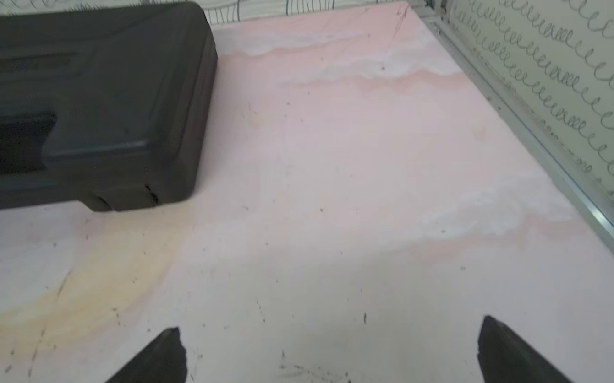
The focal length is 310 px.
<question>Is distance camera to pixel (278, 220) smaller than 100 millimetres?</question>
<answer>No</answer>
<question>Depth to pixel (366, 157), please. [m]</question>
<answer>Maybe 0.256 metres.</answer>
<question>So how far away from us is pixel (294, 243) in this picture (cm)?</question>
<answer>Depth: 21.6 centimetres.</answer>
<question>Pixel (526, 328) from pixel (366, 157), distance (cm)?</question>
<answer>About 15.0 centimetres apart.</answer>
